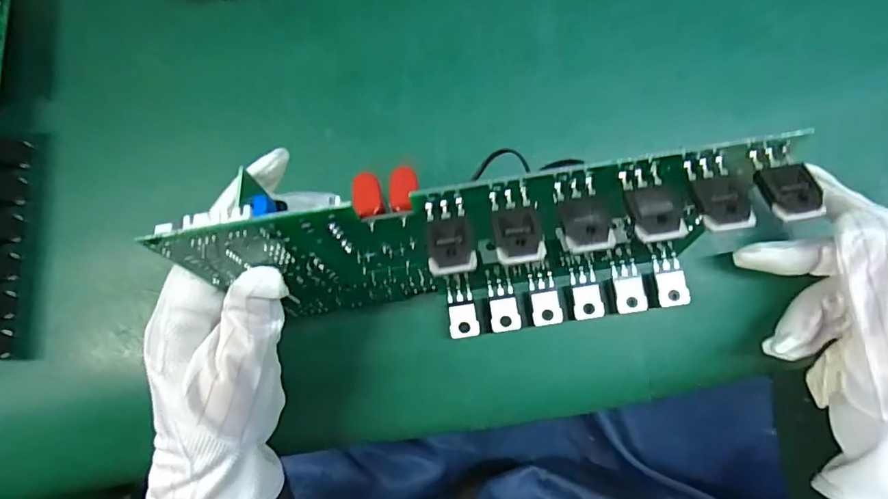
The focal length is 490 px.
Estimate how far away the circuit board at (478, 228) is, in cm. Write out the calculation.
Opposite edges: (137, 242), (822, 197)
Physical size: about 30.9 cm
Size in the image = sqrt((822 - 137)^2 + (242 - 197)^2) = 686 px
Depth = focal length * physical size / size in the image = 490 * 30.9 / 686 = 22.1 cm
